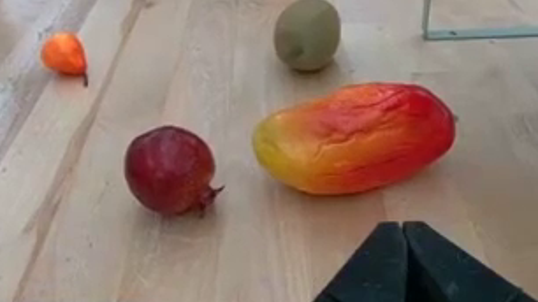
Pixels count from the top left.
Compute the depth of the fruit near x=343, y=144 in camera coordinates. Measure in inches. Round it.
It's 12 inches away.
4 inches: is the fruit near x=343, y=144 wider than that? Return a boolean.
false
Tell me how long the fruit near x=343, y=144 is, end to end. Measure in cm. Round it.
Roughly 12 centimeters.
